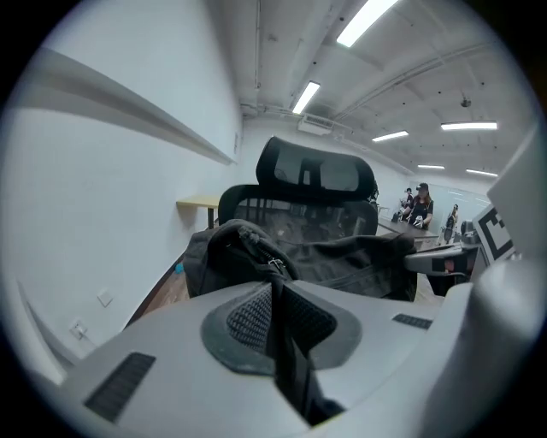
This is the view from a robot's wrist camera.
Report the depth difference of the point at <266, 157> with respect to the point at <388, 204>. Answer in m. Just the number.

-4.21

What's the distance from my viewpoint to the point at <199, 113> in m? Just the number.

1.08

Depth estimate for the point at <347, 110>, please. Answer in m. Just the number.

2.49

